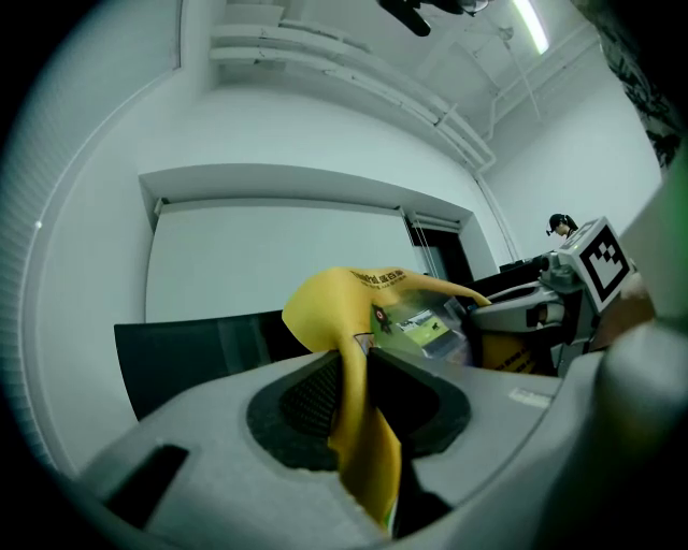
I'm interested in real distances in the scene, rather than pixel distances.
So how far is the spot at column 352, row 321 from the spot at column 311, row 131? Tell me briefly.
Estimated: 514 millimeters.
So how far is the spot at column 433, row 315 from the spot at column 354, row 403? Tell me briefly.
Estimated: 133 millimeters.
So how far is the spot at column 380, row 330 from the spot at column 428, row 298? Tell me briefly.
Estimated: 84 millimeters.
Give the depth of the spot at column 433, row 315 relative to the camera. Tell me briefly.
Around 176 millimeters.
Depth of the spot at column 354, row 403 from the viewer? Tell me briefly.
Depth: 94 millimeters.
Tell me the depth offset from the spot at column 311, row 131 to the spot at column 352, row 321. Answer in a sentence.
My estimate is -241 millimeters.
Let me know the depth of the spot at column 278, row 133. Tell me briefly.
Roughly 319 millimeters.
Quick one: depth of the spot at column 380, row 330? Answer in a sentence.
The camera is 150 millimeters from the spot at column 380, row 330.
